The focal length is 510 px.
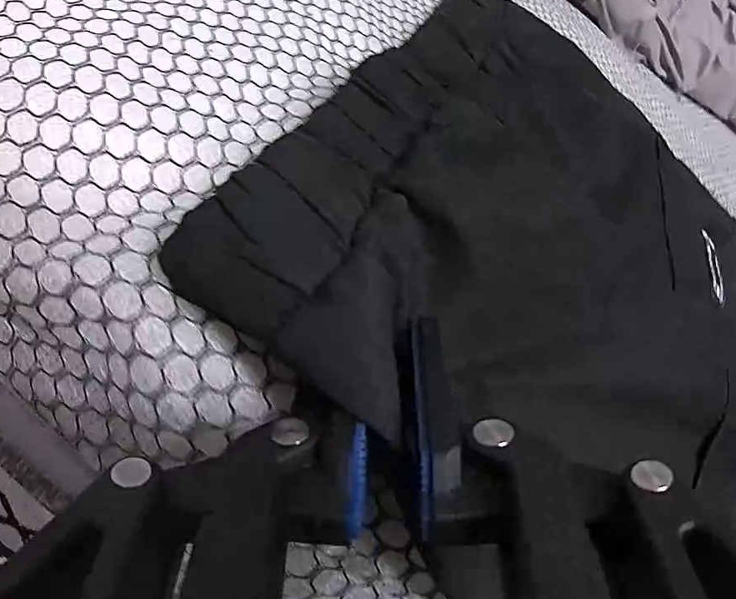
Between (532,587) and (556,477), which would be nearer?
(532,587)

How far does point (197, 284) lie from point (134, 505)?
6.2 cm

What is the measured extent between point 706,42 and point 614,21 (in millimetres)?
202

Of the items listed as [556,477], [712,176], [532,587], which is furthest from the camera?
[712,176]

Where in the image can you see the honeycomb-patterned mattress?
(35, 7)

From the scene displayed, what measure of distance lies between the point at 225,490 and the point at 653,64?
2.265 ft

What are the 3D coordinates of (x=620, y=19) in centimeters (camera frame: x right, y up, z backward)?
(30.4, 32.4, -49.8)

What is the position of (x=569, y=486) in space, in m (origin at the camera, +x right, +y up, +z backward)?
(0.031, -0.031, -0.074)

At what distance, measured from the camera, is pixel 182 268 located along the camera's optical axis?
12.1 centimetres

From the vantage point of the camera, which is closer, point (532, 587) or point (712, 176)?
point (532, 587)

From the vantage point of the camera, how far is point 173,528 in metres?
0.075

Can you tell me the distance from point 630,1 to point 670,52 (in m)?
0.099

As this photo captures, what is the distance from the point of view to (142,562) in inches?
2.49

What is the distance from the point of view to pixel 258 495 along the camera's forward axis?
7.6 centimetres

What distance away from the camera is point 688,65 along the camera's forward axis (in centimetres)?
55.0

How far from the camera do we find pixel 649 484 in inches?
2.85

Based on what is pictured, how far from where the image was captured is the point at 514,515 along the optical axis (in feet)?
0.230

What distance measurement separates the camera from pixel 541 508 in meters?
0.070
